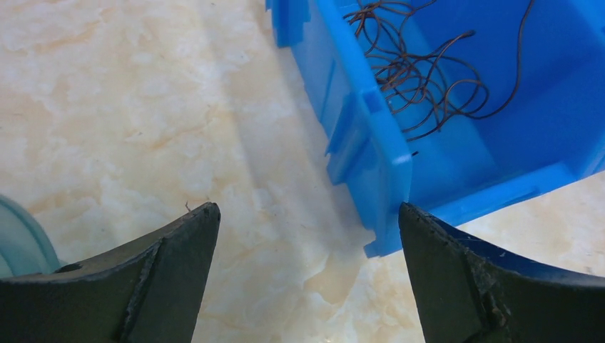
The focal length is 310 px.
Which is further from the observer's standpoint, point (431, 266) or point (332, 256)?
point (332, 256)

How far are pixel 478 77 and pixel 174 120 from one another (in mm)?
246

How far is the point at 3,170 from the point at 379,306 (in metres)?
0.298

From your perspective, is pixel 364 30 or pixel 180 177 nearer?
pixel 180 177

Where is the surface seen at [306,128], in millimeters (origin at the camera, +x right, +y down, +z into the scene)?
(-1, -36, 259)

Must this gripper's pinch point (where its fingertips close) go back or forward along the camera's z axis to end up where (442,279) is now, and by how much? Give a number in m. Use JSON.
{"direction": "back", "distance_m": 0.050}

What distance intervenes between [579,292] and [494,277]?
0.024m

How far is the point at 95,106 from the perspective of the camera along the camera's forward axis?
251mm

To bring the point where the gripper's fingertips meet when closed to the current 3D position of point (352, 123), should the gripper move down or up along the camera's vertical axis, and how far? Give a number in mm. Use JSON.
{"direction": "up", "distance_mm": 44}

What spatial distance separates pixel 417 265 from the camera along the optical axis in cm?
12.2

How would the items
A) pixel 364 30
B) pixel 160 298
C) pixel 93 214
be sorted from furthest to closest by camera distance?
1. pixel 364 30
2. pixel 93 214
3. pixel 160 298

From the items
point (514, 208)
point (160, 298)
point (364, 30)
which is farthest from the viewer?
point (364, 30)

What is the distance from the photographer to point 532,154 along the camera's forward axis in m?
0.223

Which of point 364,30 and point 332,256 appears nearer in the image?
point 332,256

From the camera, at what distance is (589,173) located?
7.80 inches

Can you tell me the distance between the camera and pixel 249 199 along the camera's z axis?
237 millimetres

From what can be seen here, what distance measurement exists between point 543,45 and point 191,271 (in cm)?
23.6

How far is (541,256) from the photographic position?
0.789ft

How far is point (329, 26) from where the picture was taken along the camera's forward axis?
15.2 cm

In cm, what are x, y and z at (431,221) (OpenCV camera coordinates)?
(4.6, 1.9, 11.5)

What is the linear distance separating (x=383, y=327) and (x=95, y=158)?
251mm

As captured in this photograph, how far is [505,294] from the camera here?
0.220ft

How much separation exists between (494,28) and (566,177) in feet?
0.373

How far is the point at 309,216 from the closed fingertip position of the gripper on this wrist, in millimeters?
89

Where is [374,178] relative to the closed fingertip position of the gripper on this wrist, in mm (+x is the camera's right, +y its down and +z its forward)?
(37, -16, 20)

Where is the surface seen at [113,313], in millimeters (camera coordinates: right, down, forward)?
(-45, 33, 70)

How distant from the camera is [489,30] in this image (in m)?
0.223
